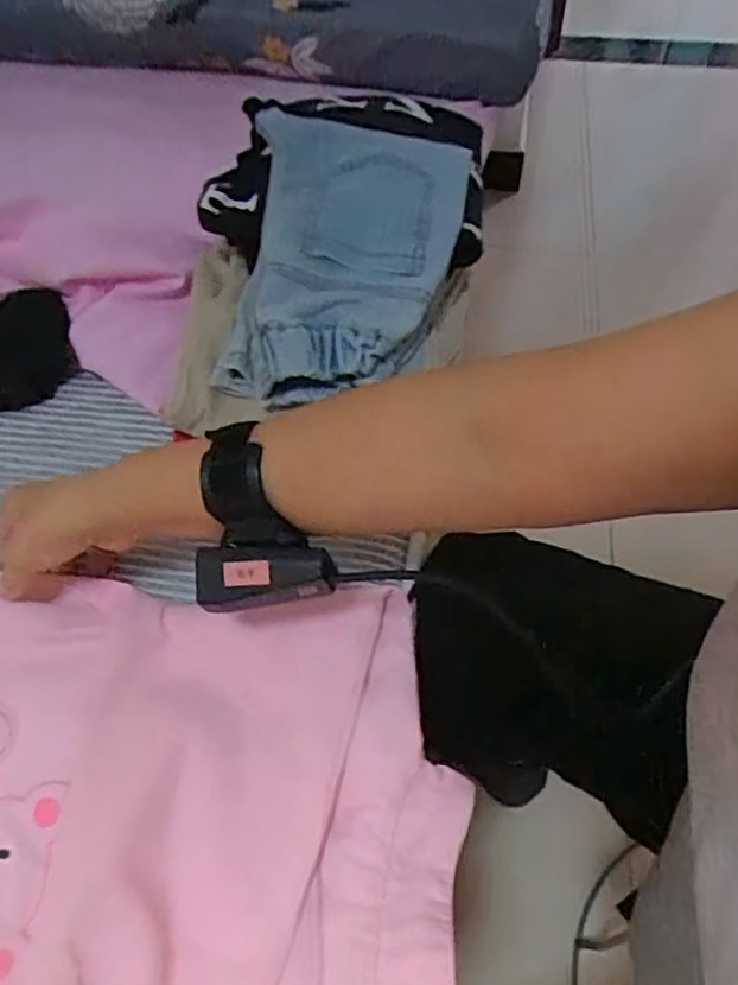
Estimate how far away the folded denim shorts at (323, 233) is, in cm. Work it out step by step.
Edge pixels: (307, 101), (307, 403)
Physical span ≈ 21.8 cm
Apparent span = 403 - 101 = 302 px
Focal length ≈ 750 px
Distance = focal length * physical span / apparent span = 750 * 21.8 / 302 = 54.1 cm
